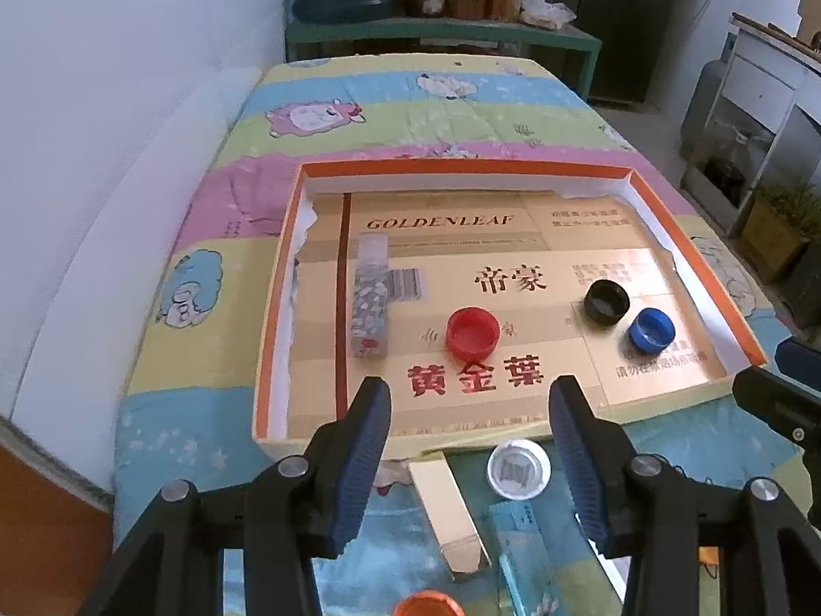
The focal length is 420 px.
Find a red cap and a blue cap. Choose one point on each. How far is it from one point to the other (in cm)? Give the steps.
Red cap: at (471, 326), depth ≈ 24.3 cm
Blue cap: at (651, 332), depth ≈ 25.9 cm
Gap across the image ≈ 12.1 cm
Depth gap = 25.9 − 24.3 = 1.6 cm
Straight-line distance = √(gap across the image² + depth gap²) = √(12.1² + 1.6²) = 12.2 cm
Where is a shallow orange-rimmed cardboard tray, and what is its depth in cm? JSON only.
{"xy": [509, 238], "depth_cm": 31.0}
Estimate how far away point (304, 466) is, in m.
0.074
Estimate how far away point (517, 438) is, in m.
0.189
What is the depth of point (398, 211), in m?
0.323
